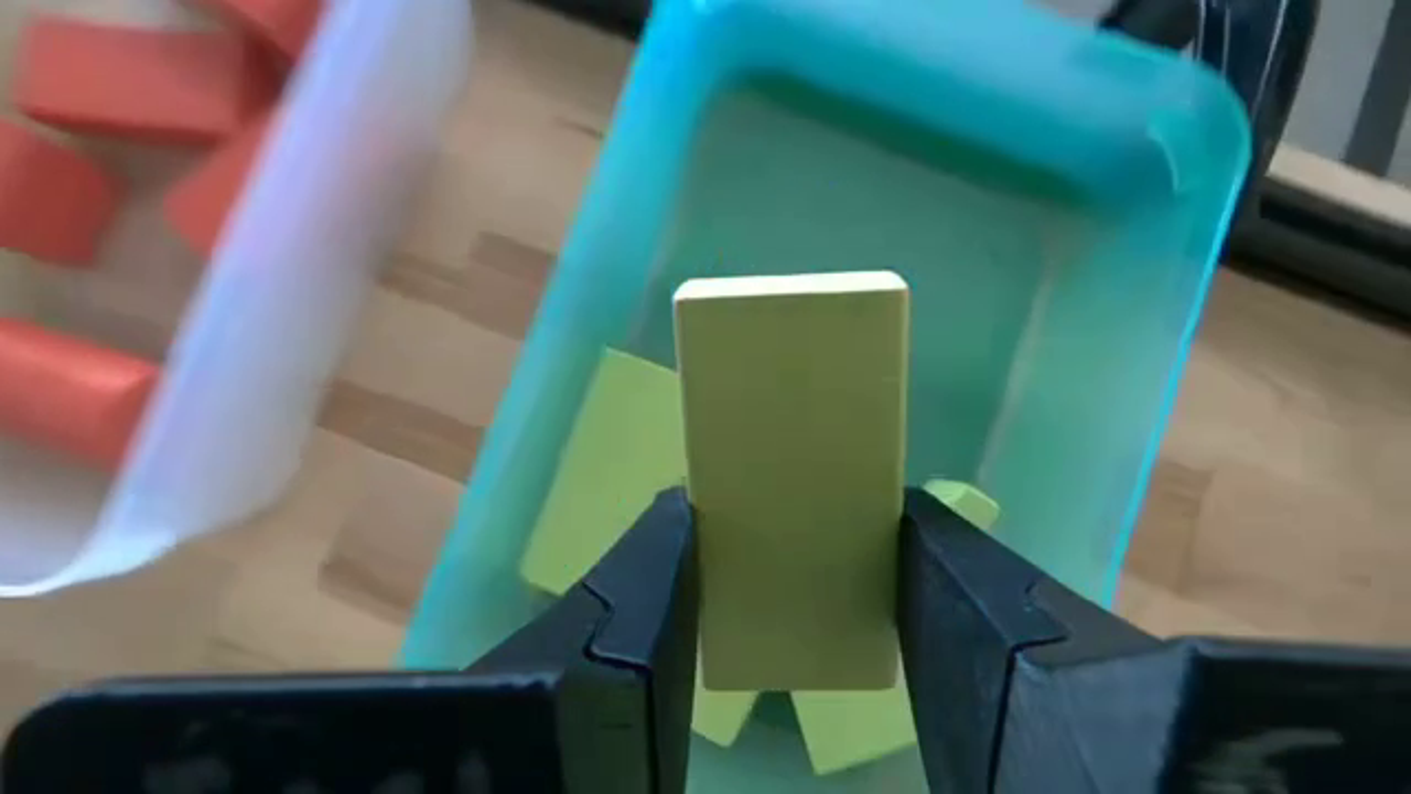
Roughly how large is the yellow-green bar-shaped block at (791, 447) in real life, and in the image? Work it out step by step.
Actual size: about 6.0 cm
Edge pixels: (791, 276), (791, 689)
Size in pixels = 689 - 276 = 413 px
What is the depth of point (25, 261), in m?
0.210
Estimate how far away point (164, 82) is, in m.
0.196
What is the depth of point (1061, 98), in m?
0.172
